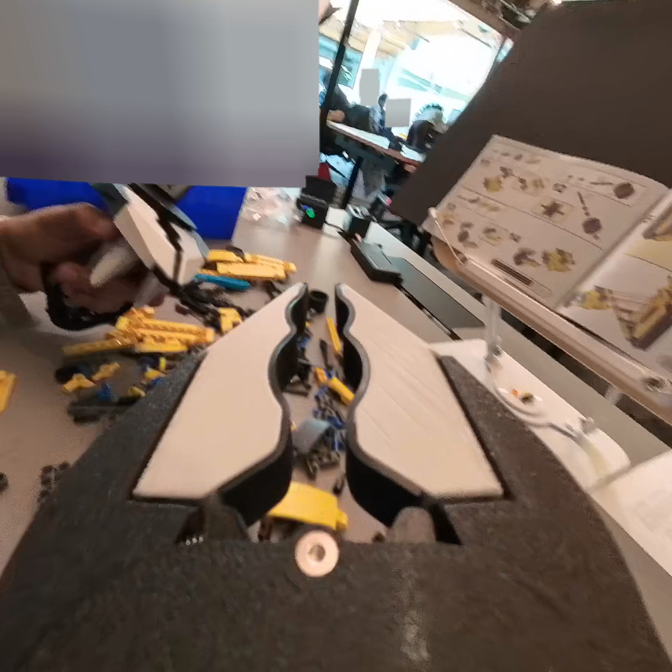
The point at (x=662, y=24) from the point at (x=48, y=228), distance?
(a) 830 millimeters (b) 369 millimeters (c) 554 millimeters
(c)

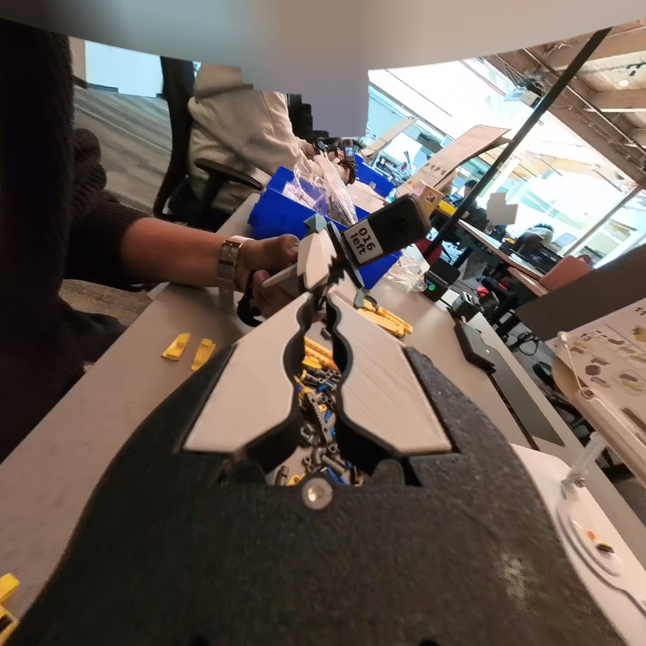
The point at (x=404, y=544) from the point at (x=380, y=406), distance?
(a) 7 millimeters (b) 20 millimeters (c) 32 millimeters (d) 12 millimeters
(c)

